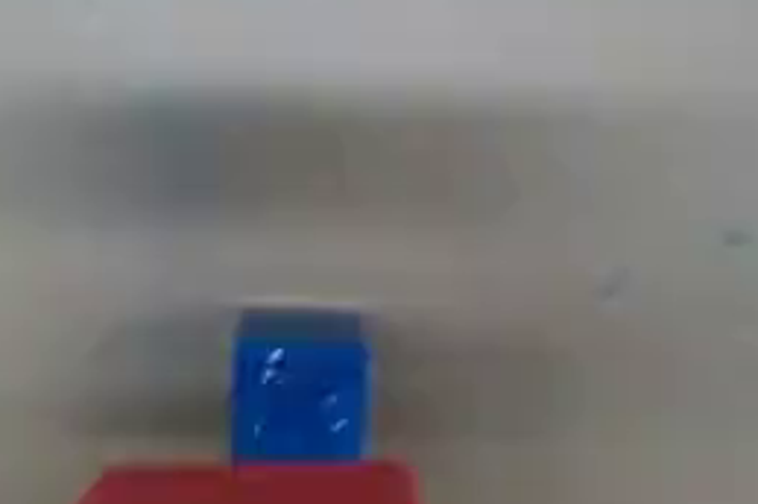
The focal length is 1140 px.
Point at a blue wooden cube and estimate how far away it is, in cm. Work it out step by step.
Pixel: (297, 388)
Edges: (232, 385), (370, 385)
Span in pixels = 370 - 232 = 138 px
Physical span ≈ 3.2 cm
Depth = focal length * physical span / span in pixels = 1140 * 3.2 / 138 = 26.4 cm
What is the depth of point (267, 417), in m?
0.27
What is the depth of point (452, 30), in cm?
28.6
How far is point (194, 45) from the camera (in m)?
0.28
